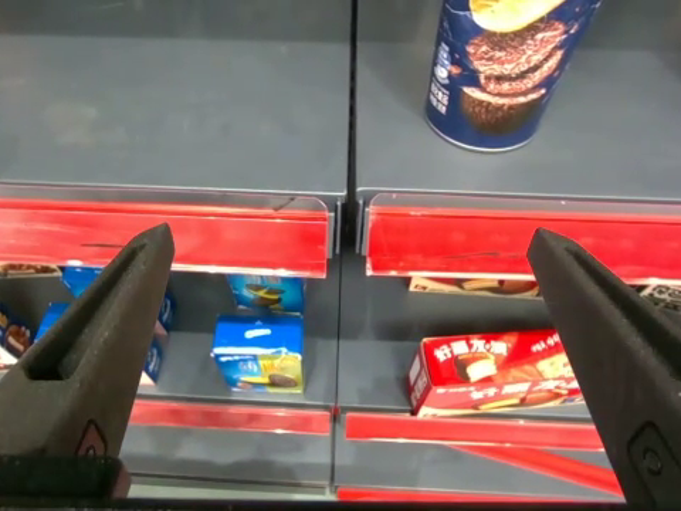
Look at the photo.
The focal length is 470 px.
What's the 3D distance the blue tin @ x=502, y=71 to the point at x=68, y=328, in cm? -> about 21.9 cm
